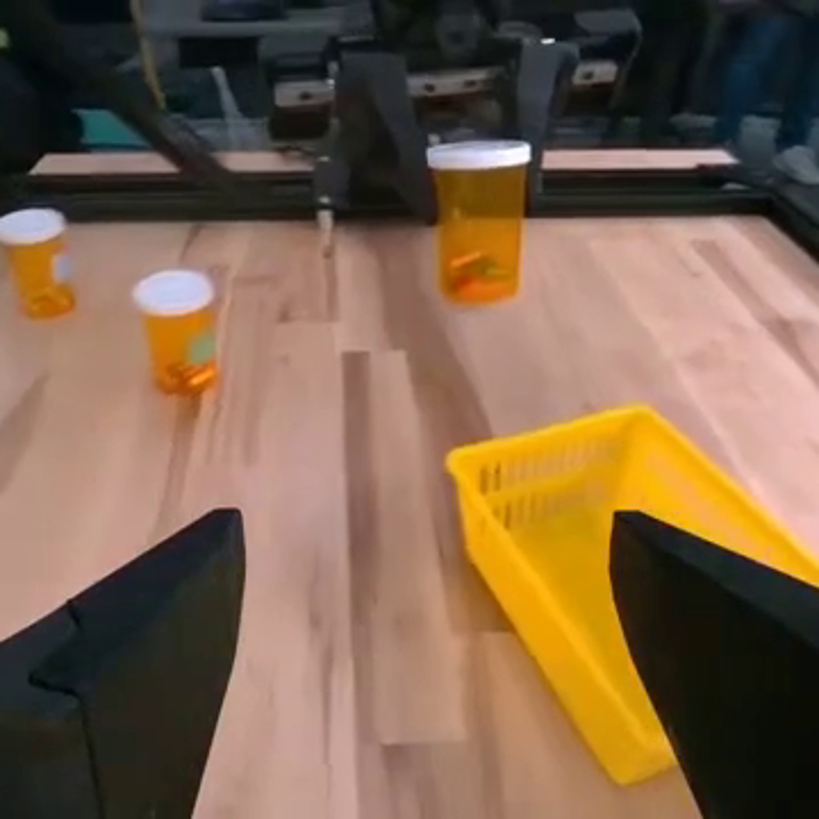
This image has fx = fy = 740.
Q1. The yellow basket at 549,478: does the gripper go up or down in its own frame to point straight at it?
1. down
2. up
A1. 1. down

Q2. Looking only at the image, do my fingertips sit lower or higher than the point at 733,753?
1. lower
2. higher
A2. 2. higher

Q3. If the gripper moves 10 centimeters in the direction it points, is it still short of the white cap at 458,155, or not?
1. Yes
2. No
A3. 1. Yes

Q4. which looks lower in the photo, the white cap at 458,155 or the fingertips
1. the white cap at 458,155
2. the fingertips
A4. 2. the fingertips

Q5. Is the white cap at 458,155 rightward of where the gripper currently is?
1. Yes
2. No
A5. 1. Yes

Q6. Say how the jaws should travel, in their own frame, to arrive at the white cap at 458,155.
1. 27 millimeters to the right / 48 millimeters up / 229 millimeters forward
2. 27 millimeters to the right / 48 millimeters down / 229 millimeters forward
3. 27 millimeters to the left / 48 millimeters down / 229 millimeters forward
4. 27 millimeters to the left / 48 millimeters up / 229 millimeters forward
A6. 1. 27 millimeters to the right / 48 millimeters up / 229 millimeters forward

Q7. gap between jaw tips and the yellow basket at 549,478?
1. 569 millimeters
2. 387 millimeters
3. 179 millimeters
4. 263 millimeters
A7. 4. 263 millimeters

